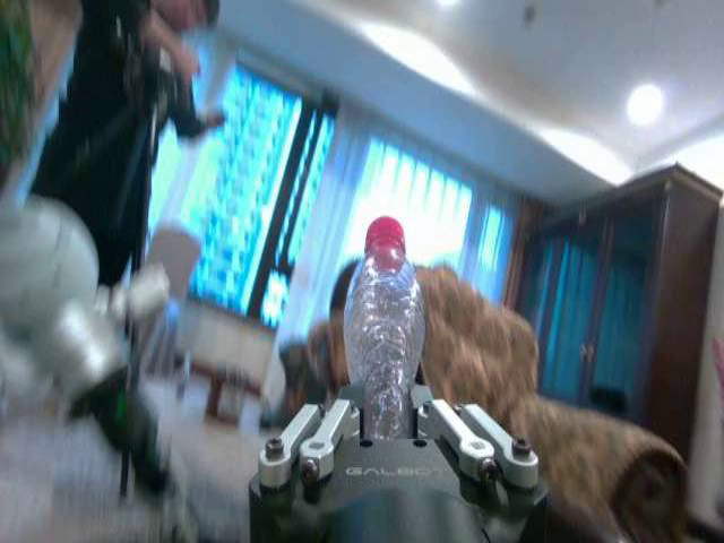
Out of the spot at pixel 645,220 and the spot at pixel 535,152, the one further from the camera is the spot at pixel 535,152.
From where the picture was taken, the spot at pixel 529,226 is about 3.91 metres away.
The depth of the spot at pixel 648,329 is 2.36 metres.
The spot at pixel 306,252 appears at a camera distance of 3.54 metres.
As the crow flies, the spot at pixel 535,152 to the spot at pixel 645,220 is 1.00 metres.
